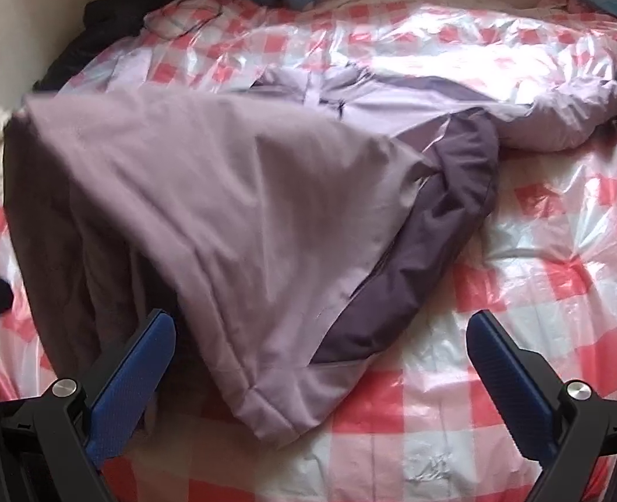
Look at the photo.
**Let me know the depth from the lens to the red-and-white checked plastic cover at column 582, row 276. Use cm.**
It's 28.8cm away.

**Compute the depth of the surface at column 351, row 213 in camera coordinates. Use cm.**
The camera is 31.2cm from the surface at column 351, row 213.

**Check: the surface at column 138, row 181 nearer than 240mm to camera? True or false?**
true

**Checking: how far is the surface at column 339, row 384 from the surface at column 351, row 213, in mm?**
That's roughly 145mm.

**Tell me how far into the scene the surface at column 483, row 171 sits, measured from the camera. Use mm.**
Somewhere near 333mm.

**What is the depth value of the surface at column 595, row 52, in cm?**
The depth is 57.7cm.

